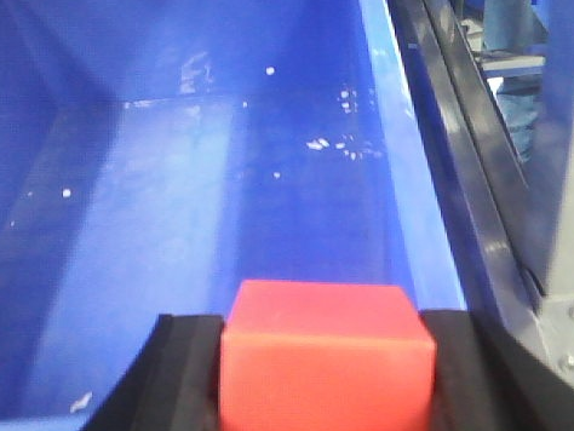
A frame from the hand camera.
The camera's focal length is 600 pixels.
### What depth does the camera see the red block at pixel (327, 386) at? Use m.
0.10 metres

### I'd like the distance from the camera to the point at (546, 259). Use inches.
14 inches

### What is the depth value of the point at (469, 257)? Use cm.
44 centimetres

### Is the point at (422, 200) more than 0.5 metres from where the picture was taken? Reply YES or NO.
NO

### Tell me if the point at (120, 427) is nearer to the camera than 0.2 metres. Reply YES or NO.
YES

